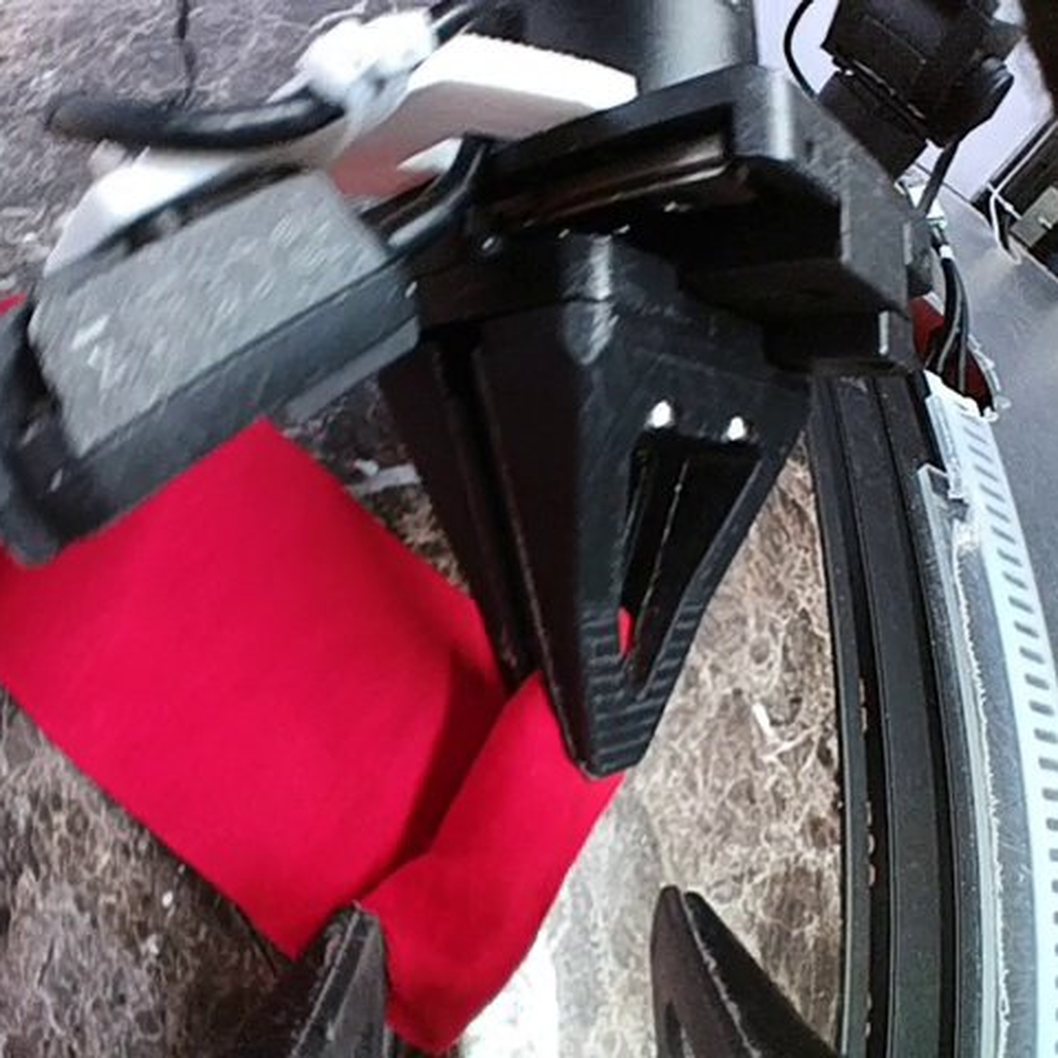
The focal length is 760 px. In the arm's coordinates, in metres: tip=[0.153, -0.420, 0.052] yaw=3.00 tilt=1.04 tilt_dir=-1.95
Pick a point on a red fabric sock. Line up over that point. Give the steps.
Red fabric sock: at (247, 662)
Where the gripper would land: (474, 932)
Error right in the image: about -0.037 m
Error up in the image: about 0.047 m
Image right, in the arm's axes = (cos(yaw), sin(yaw)) = (cos(3.00), sin(3.00)) = (-0.990, 0.141)
Image up, in the arm's axes = (-sin(yaw), cos(yaw)) = (-0.141, -0.990)
Move = error right * image right + error up * image up = -0.037 * (-0.990, 0.141) + 0.047 * (-0.141, -0.990) = (0.030, -0.052) m
Goal = tip + move = (0.153, -0.420) + (0.030, -0.052) = (0.183, -0.472) m
Length of the move = sqrt(0.030^2 + (-0.052)^2) = 0.060 m
Lined up before the move (within 0.02 m)? 0.060 >= 0.02, so no
